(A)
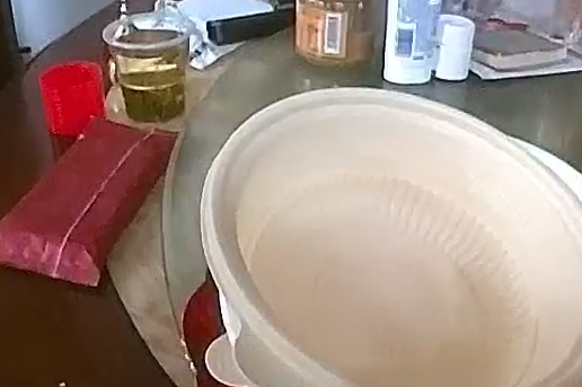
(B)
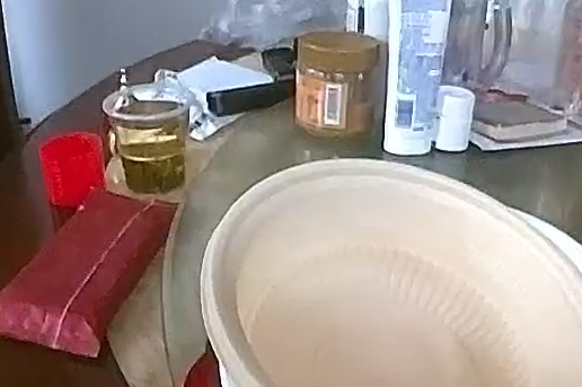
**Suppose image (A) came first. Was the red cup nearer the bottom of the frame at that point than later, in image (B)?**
no

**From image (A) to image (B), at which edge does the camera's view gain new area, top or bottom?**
top

